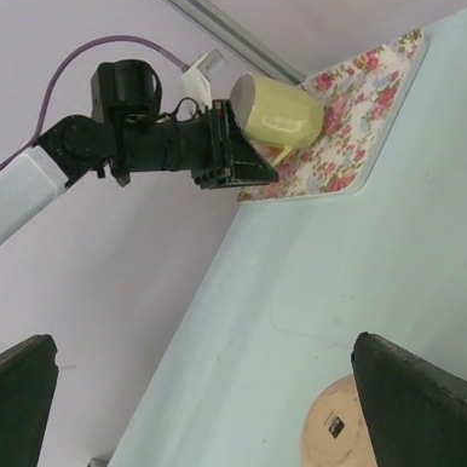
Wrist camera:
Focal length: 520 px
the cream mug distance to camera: 64 cm.
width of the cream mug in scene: 12 cm.
